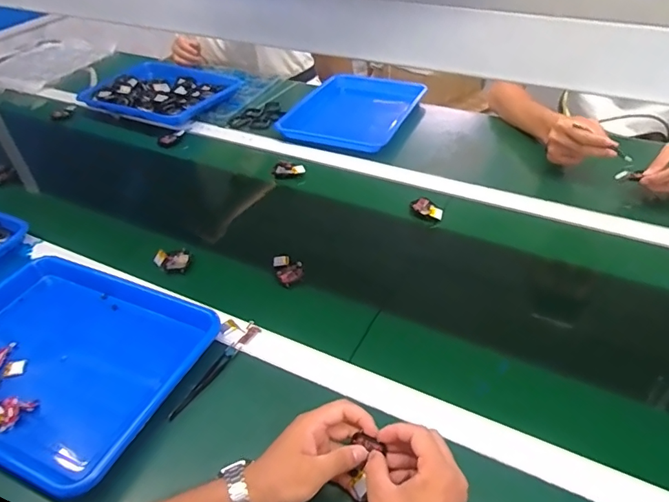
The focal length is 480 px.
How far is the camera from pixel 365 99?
1148 millimetres

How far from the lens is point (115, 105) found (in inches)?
43.05

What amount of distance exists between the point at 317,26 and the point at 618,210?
659mm

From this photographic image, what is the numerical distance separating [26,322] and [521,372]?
644mm

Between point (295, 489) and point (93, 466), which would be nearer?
point (295, 489)

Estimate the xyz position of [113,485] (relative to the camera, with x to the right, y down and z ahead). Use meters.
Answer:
(-0.224, 0.239, 0.487)

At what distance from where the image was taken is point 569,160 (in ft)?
2.643

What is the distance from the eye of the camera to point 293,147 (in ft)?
3.163

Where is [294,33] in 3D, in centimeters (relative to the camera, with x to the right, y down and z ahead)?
(-2.8, -15.6, 35.4)

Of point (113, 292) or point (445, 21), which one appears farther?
point (113, 292)

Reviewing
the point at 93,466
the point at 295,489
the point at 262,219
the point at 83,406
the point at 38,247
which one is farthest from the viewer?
the point at 262,219

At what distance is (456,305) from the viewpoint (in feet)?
4.159

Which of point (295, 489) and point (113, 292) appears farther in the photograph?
point (113, 292)

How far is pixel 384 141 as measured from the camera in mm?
929

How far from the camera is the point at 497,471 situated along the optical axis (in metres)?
0.462

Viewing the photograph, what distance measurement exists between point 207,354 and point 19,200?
32.39 inches

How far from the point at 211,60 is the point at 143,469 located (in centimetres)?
116.3

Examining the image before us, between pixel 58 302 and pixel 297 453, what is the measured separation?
447 millimetres

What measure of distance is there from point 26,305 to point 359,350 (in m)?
0.462

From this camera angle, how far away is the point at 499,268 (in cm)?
119.6

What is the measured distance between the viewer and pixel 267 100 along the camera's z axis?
1.158m

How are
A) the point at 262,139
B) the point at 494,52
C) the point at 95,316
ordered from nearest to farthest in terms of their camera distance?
the point at 494,52 < the point at 95,316 < the point at 262,139

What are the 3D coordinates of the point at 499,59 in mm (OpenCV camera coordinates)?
(99, -114, 290)
